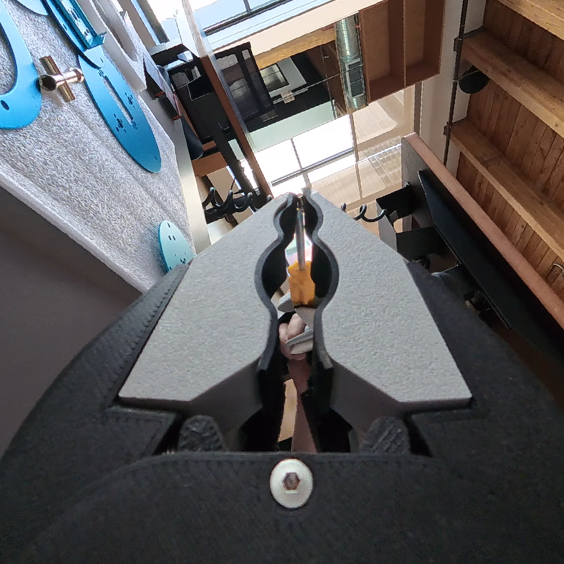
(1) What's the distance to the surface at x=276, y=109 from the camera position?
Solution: About 3.700 m
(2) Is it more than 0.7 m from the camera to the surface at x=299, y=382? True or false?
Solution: False
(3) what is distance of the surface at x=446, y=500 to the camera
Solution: About 0.052 m
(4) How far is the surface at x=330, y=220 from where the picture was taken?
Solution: About 0.111 m
